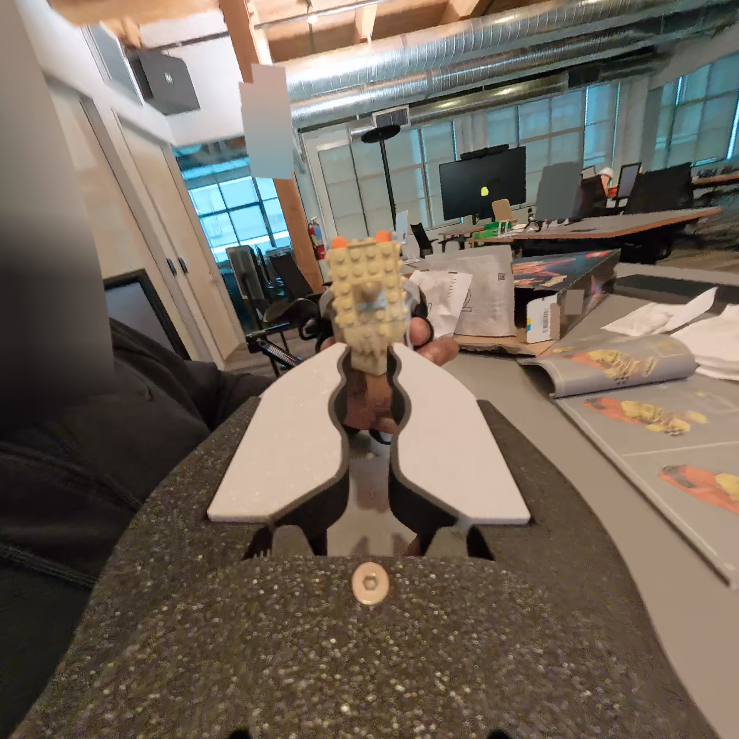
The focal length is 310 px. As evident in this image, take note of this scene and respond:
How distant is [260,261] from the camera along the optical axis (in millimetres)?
2843

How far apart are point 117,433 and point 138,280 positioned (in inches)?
27.05

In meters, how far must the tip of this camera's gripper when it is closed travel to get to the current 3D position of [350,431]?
0.226

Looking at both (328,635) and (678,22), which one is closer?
(328,635)

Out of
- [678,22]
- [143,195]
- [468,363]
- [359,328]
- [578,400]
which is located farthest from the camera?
[678,22]

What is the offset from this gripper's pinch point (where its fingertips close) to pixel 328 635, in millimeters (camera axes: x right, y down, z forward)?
(-6, 47, -100)

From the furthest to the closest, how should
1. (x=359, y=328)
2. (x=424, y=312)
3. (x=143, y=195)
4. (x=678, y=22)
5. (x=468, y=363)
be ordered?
(x=678, y=22)
(x=143, y=195)
(x=468, y=363)
(x=424, y=312)
(x=359, y=328)

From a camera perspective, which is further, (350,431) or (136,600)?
(350,431)

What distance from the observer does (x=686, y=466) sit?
0.223m

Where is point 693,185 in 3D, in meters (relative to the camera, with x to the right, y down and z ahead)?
(3.628, -2.061, 3.469)

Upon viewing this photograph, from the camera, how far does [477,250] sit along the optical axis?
19.20 inches

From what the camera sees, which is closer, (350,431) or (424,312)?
(424,312)

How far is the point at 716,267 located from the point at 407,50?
4172 mm

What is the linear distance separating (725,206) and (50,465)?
637.0cm

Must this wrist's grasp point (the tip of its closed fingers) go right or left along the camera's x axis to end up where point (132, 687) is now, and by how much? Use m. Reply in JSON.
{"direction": "left", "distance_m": 0.030}

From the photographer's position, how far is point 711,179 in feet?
11.077

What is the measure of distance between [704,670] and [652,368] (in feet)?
0.817

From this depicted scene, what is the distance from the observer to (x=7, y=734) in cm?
10.0

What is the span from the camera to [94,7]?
2.259 m

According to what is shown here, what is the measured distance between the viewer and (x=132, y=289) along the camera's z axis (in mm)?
710

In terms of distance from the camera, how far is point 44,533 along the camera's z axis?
0.454ft

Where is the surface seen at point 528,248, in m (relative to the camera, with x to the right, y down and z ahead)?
(1.537, -1.175, 3.001)

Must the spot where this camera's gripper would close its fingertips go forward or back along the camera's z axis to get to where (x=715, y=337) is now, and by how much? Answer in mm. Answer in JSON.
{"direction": "forward", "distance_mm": 193}

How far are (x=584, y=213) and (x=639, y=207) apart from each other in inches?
57.56

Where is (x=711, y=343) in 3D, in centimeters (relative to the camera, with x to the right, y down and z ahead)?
(36.6, -2.8, 33.1)

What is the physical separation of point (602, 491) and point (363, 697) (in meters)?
0.254

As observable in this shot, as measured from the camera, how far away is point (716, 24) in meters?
4.213
